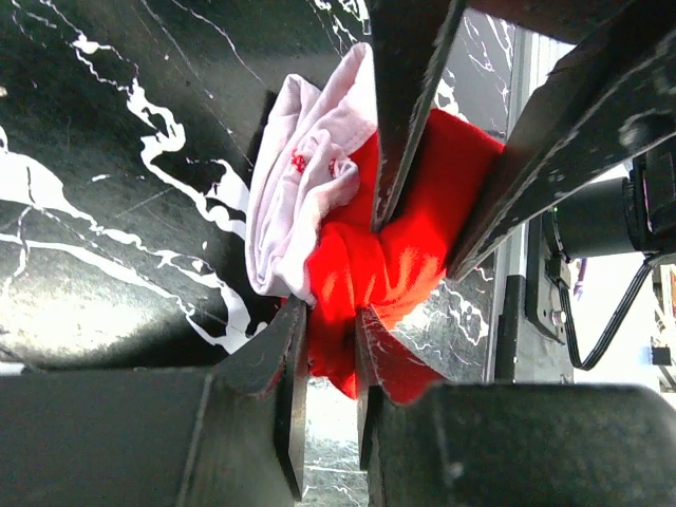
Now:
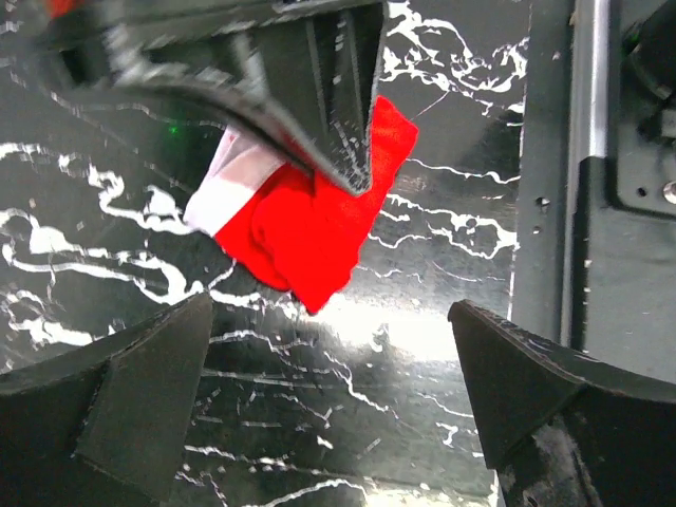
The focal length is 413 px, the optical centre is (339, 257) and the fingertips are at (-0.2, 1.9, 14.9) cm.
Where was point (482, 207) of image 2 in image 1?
[475, 297]
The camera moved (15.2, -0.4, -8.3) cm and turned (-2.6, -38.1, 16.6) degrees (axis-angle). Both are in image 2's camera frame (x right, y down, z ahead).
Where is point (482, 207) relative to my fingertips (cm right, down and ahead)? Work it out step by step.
Same point in image 1: (475, 297)
Lens distortion: small
Corrected for the turn = (475, 297) rotated by (2.6, 38.1, -16.6) degrees = (962, 169)
Parallax in x = 962 - 482 = 480 px
Pixels from centre = 962 - 339 = 623 px
Depth = (focal length * move right - pixels from centre * move ahead) / parallax = (413 * 15.2 - 623 * (-8.3)) / 480 = (6277.6 - (-5170.9)) / 480 = 11448.5 / 480 = 23.9 cm
Right of the camera = (x - centre x) * depth / focal length = (482 - 339) * 23.9 / 413 = 8.3 cm
Down from the camera = (y - centre y) * depth / focal length = (207 - 257) * 23.9 / 413 = -2.9 cm
From the fingertips = (right, down, depth) - fingertips = (8.3, -2.9, 23.9) - (-0.2, 1.9, 14.9) = (8.5, -4.8, 9.0) cm
Would the fingertips close on that exact spot? no
